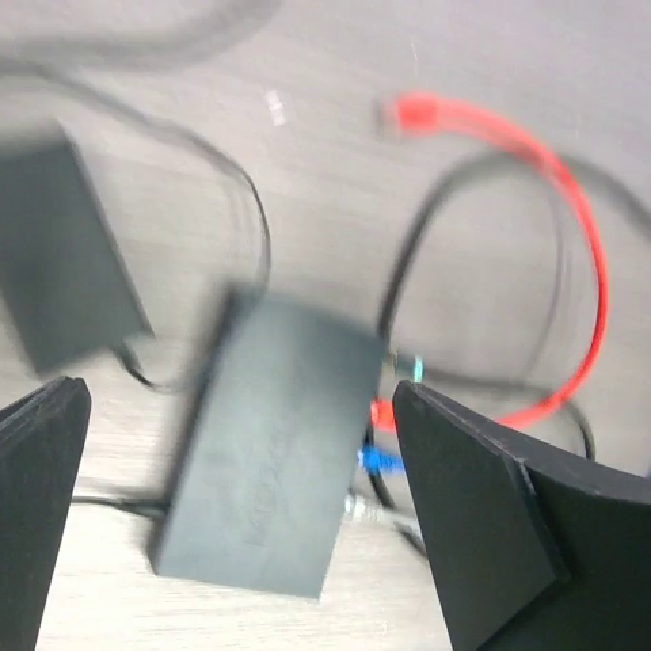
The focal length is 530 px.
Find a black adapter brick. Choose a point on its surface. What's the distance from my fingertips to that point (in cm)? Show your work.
Where the fingertips would meet: pixel (241, 393), depth: about 14.9 cm
Black adapter brick: pixel (266, 475), depth: about 29.1 cm
Forward = object depth - fingertip depth = 29.1 - 14.9 = 14.2 cm
Right of the fingertips: about 1.0 cm
Down from the fingertips: about 6.2 cm
Distance = sqrt(forward^2 + right^2 + down^2) = sqrt(14.2^2 + 1.0^2 + 6.2^2) = 15.5 cm
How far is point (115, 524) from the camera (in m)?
0.287
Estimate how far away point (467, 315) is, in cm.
37.0
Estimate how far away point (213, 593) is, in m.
0.307
